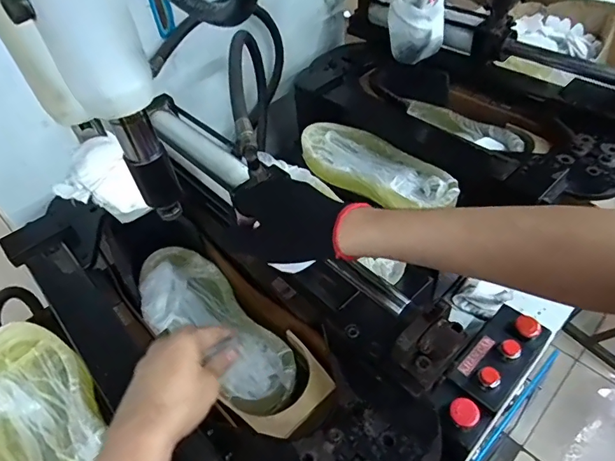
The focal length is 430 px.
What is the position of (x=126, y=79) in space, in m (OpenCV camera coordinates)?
(-0.126, -0.104, 0.300)

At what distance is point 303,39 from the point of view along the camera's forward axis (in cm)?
95.3

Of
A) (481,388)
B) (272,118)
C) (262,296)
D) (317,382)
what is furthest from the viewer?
(272,118)

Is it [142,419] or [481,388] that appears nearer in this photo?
[142,419]

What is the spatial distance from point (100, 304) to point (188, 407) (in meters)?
0.262

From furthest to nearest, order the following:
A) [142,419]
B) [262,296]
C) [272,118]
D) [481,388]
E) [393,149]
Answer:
[272,118] > [393,149] > [481,388] > [262,296] > [142,419]

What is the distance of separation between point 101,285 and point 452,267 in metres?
0.457

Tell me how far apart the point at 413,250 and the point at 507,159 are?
390 mm

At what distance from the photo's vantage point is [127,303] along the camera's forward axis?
1.857ft

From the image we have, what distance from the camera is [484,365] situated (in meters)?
0.638

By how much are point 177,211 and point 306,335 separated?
0.223 meters

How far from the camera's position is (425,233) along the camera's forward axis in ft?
1.034

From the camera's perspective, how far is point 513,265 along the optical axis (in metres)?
0.303

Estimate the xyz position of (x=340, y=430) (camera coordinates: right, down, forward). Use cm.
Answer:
(3.1, 18.9, 40.7)

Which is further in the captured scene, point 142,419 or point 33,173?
point 33,173

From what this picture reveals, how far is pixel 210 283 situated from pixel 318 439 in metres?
0.290

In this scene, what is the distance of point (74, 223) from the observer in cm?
63.8

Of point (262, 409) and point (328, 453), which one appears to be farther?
point (262, 409)

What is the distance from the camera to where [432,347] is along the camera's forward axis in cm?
39.0

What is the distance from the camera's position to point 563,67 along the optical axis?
71.2 cm

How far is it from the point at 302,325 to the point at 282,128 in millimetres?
614

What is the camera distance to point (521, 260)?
0.299m

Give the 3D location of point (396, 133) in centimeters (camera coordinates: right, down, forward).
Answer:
(15.2, -16.7, 74.2)
